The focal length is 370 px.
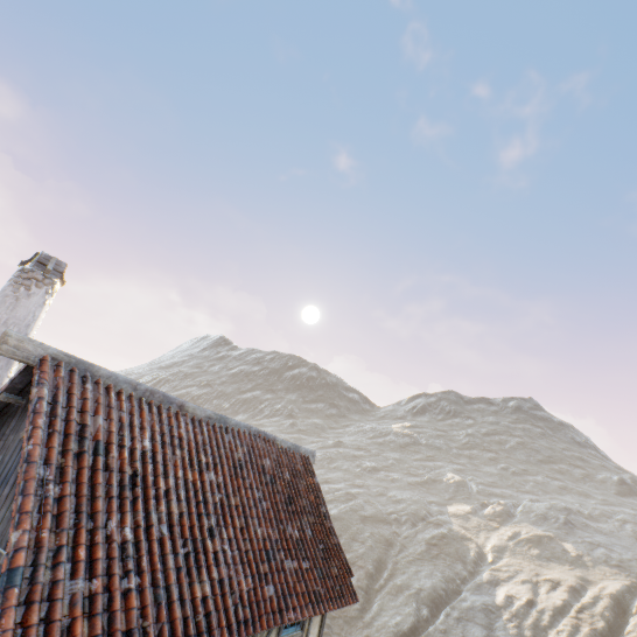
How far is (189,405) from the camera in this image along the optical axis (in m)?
7.47

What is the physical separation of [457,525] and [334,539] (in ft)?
136

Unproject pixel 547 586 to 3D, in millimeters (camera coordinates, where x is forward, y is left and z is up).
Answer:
(30611, -20150, -23623)

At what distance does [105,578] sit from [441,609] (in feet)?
111

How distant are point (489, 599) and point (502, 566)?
22.0 ft

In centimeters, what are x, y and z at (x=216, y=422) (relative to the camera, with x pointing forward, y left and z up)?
(802, 216, -229)

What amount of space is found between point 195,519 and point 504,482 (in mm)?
70884

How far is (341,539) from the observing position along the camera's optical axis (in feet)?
121

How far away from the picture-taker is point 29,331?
7.38m

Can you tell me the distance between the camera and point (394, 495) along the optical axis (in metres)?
49.9

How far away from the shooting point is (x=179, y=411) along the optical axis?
721 cm

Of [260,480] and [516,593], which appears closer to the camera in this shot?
[260,480]

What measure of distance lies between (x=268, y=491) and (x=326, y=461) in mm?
58217

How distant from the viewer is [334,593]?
25.5 feet

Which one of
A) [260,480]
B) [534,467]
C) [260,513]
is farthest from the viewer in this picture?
[534,467]

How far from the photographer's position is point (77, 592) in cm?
391

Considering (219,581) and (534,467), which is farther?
(534,467)

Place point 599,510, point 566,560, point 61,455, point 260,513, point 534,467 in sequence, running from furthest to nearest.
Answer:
point 534,467, point 599,510, point 566,560, point 260,513, point 61,455

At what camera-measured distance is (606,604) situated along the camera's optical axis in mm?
27602

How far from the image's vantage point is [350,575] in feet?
28.6

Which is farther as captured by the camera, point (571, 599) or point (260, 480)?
point (571, 599)

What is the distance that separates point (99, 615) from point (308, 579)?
462 cm

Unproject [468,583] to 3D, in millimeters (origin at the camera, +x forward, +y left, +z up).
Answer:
(31851, -13573, -24077)
